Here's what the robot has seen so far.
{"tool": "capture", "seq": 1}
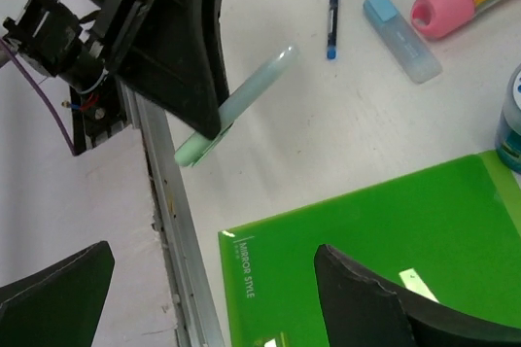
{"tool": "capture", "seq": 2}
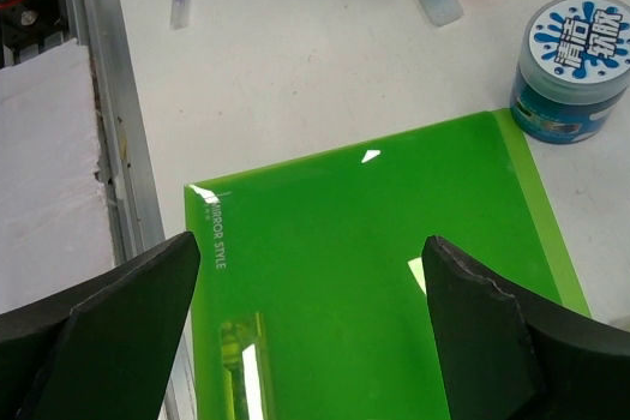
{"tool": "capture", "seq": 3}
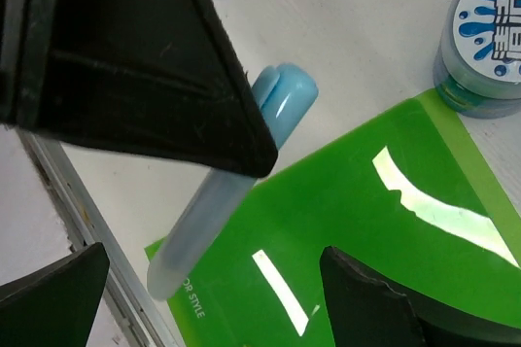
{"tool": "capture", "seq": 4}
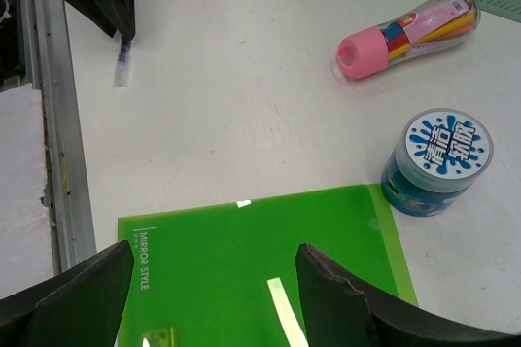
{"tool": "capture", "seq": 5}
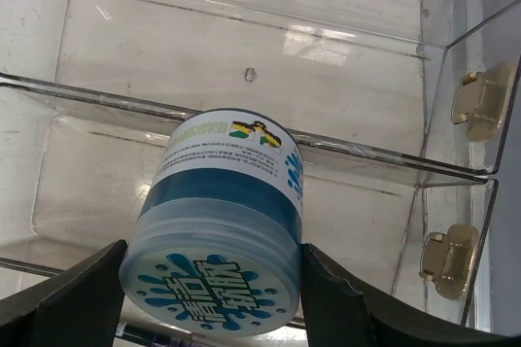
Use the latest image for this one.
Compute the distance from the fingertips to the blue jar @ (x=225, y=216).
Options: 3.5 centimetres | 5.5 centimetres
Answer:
3.5 centimetres
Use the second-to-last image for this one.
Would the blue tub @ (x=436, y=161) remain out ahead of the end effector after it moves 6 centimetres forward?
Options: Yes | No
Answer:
Yes
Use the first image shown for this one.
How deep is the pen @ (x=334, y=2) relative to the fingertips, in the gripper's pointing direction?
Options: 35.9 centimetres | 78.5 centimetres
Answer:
35.9 centimetres
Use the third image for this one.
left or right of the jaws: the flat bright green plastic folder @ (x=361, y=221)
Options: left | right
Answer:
right
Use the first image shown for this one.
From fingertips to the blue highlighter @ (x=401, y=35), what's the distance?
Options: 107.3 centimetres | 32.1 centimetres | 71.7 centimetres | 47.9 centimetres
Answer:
32.1 centimetres
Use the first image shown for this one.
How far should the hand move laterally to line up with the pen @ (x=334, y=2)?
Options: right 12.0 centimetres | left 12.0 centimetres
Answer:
right 12.0 centimetres
